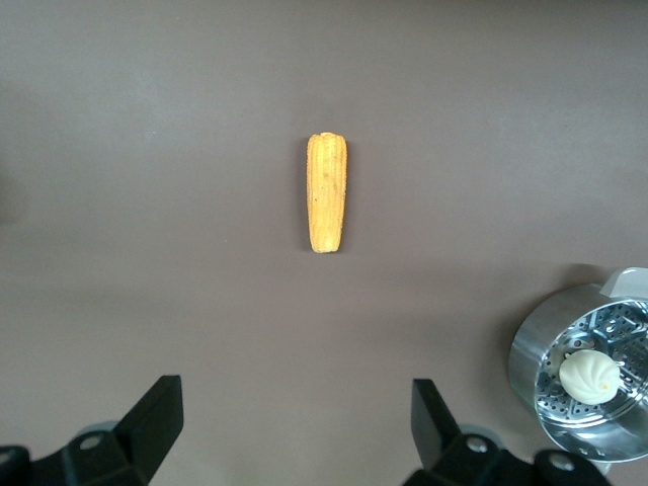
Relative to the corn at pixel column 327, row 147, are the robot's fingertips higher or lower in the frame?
The robot's fingertips are lower in the frame.
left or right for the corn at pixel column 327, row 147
right
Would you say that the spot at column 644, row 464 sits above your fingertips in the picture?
No.
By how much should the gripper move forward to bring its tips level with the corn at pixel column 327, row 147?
I'd say 34.6 centimetres.
